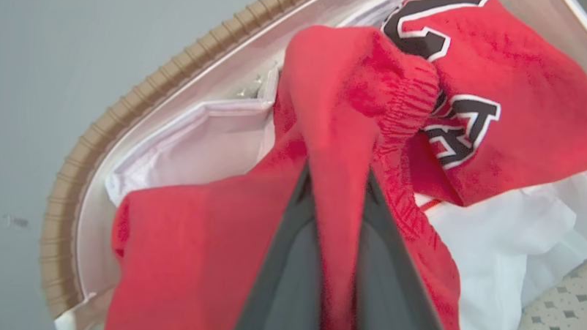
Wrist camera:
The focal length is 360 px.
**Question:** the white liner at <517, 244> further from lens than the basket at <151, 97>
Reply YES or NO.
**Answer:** YES.

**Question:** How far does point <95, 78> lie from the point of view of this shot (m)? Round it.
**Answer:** 0.30 m.

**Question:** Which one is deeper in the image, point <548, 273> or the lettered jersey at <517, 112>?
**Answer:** Point <548, 273>.

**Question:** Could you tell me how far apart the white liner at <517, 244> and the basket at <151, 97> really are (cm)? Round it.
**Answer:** 22 cm.

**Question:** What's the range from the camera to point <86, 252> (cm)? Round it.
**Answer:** 15 cm.

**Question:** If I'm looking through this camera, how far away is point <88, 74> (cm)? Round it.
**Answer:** 30 cm.

